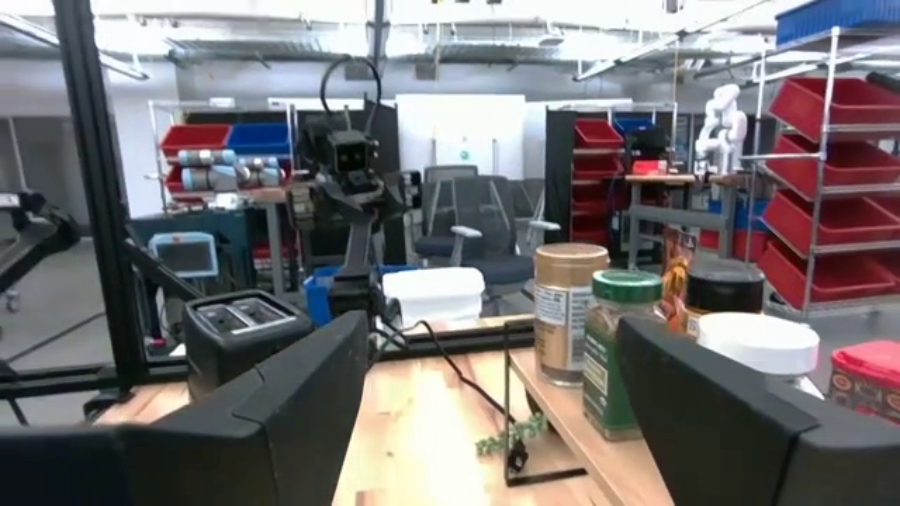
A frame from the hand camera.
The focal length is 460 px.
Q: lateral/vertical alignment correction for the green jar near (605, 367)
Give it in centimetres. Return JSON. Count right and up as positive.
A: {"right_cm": 8.8, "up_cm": -11.5}
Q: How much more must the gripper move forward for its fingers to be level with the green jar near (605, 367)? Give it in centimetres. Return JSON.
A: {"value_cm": 15.4}
